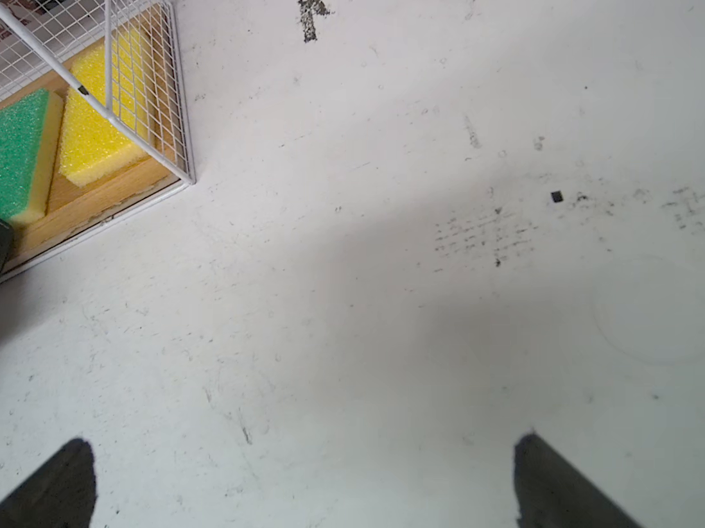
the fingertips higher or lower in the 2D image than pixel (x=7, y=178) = lower
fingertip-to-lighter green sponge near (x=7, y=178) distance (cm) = 34
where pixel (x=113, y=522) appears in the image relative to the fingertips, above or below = below
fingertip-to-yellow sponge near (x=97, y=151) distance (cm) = 27
